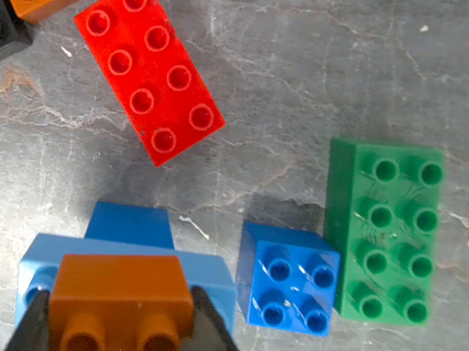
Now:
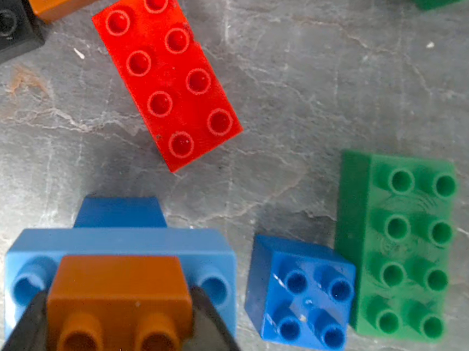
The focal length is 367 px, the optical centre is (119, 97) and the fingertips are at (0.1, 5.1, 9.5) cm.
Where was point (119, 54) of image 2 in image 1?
[100, 53]
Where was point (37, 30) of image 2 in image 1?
[24, 32]
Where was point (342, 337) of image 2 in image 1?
[325, 321]
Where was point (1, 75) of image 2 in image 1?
out of view
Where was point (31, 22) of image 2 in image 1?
[17, 25]
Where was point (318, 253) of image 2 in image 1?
[304, 242]
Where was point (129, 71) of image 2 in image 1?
[110, 70]
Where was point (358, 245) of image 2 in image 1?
[343, 233]
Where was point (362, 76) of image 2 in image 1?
[352, 63]
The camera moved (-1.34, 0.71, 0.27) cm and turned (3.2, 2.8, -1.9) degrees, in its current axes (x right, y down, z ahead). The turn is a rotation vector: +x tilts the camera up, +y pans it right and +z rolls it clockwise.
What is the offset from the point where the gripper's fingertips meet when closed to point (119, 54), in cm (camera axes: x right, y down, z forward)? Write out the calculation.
In image 1: (100, 53)
Lens distortion: small
Corrected for the turn = (100, 53) rotated by (-3.2, -2.8, 1.9) degrees = (83, 73)
Disparity in x = 83 - 119 = -36 px
Pixels from centre = 83 - 119 = -36 px
Depth = (focal length × move right - pixels from centre × move ahead) / disparity = (367 × (-1.34) - (-36) × 0.27) / (-36) = (-491.78 - (-9.72)) / (-36) = -482.06 / (-36) = 13.4 cm
Right of the camera = (x - centre x) × depth / focal length = (119 - 119) × 13.4 / 367 = 0.0 cm
Down from the camera = (y - centre y) × depth / focal length = (54 - 97) × 13.4 / 367 = -1.6 cm
Offset = (right, down, depth) - fingertips = (0.0, -1.6, 13.4) - (0.1, 5.1, 9.5) = (-0.1, -6.7, 3.9) cm
Is that point where the fingertips would close? no
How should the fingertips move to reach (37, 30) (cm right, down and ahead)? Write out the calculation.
In image 1: (24, 32)
Lens distortion: small
Corrected for the turn = (24, 32) rotated by (-3.2, -2.8, 1.9) degrees = (7, 49)
Disparity in x = 7 - 37 = -30 px
Pixels from centre = 7 - 119 = -112 px
Depth = (focal length × move right - pixels from centre × move ahead) / disparity = (367 × (-1.34) - (-112) × 0.27) / (-30) = (-491.78 - (-30.24)) / (-30) = -461.54 / (-30) = 15.4 cm
Right of the camera ≈ -3.4 cm
Down from the camera ≈ -2.6 cm
Offset = (right, down, depth) - fingertips = (-3.4, -2.6, 15.4) - (0.1, 5.1, 9.5) = (-3.5, -7.7, 5.9) cm
Is that point where the fingertips would close? no
